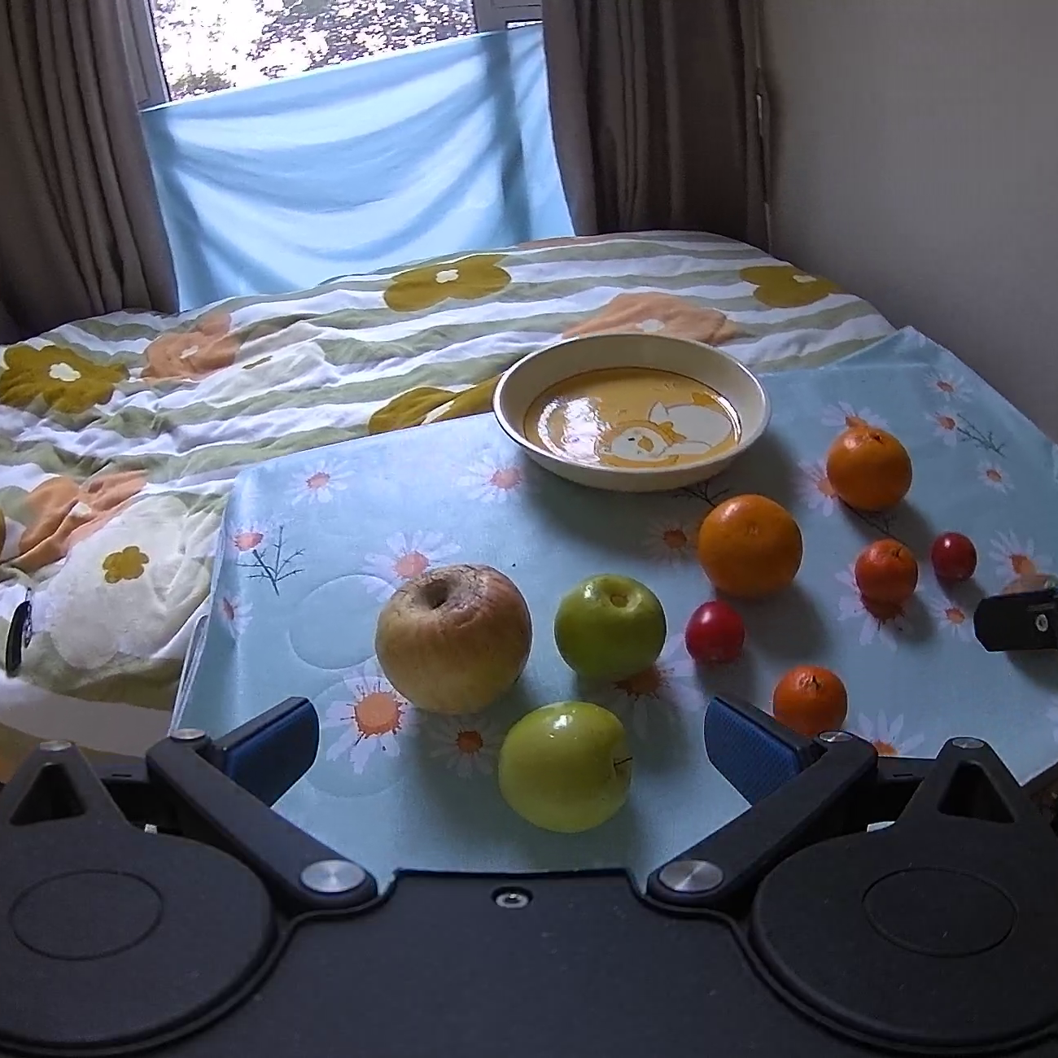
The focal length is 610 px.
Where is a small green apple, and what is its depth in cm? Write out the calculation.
Position in the image: (564, 758)
Edge pixels: (498, 767), (631, 767)
Size in pixels = 631 − 498 = 133 px
Actual size ≈ 5.4 cm
Depth = focal length × actual size ÷ size in pixels = 610 × 5.4 ÷ 133 = 24.8 cm
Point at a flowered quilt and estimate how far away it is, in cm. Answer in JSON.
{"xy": [76, 461], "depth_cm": 89.0}
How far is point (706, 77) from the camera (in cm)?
114.0
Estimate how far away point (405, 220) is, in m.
1.481
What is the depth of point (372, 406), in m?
0.895
